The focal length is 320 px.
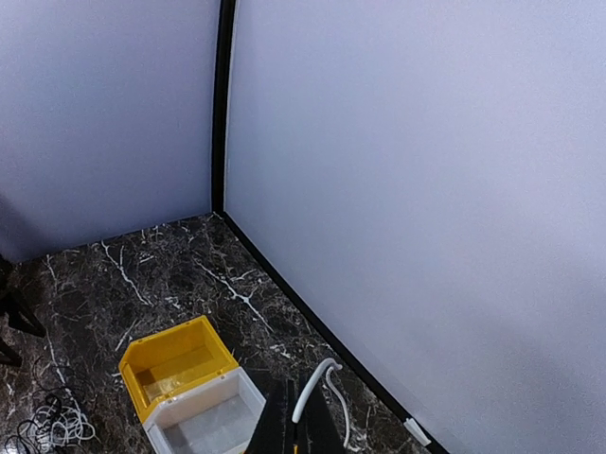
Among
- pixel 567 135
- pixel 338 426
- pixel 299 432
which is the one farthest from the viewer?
pixel 338 426

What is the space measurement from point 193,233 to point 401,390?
0.642 meters

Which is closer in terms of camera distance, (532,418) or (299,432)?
(299,432)

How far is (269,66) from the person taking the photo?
623 millimetres

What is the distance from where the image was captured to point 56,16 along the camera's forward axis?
1.515ft

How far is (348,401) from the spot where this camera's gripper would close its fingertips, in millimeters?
499

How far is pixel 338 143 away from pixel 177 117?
1.608 feet

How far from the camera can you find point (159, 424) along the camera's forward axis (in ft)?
1.309

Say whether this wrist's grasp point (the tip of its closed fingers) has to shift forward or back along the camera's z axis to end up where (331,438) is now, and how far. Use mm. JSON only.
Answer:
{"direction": "back", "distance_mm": 32}

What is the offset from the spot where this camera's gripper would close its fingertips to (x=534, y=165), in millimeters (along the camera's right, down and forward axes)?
(256, -118, 183)

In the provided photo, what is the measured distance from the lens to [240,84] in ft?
2.417

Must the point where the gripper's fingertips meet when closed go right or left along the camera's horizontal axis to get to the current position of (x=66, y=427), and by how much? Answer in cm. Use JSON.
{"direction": "left", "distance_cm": 37.3}

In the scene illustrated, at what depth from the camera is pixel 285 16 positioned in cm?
54.0

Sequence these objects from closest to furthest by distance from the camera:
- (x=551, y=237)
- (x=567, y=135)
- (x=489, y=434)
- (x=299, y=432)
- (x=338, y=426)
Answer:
(x=299, y=432) < (x=567, y=135) < (x=551, y=237) < (x=489, y=434) < (x=338, y=426)

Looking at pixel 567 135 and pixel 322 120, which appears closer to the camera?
pixel 567 135

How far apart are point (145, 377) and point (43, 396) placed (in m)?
0.205

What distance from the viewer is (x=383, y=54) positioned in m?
0.397

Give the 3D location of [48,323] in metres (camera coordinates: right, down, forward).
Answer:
(-0.513, 0.201, 0.523)

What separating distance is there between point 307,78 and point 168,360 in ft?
1.854

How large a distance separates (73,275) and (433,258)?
759 mm

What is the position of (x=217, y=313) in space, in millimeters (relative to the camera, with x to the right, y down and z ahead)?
(-159, 177, 642)

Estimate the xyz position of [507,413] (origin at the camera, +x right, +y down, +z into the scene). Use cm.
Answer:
(30.7, 26.7, 34.2)

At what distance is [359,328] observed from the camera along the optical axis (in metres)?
0.583

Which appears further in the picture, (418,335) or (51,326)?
(51,326)

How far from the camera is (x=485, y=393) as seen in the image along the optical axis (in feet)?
1.225

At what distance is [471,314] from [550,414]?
0.629 ft

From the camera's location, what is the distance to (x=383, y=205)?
18.74 inches
